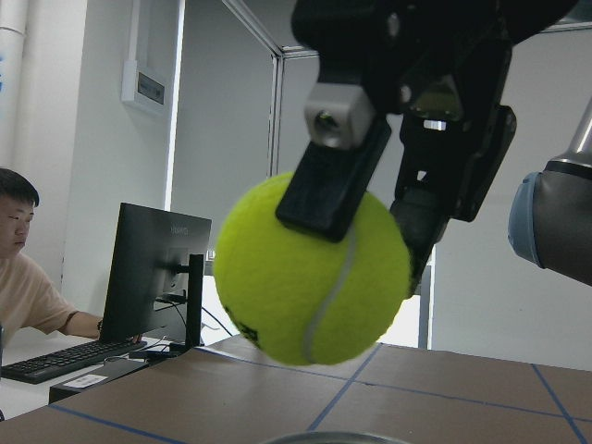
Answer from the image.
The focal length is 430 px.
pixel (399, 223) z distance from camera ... 199 mm
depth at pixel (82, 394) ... 732 mm
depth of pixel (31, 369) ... 1082 mm
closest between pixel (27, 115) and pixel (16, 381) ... pixel (16, 381)
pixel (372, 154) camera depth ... 124 mm
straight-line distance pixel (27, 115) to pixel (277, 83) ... 1546 mm
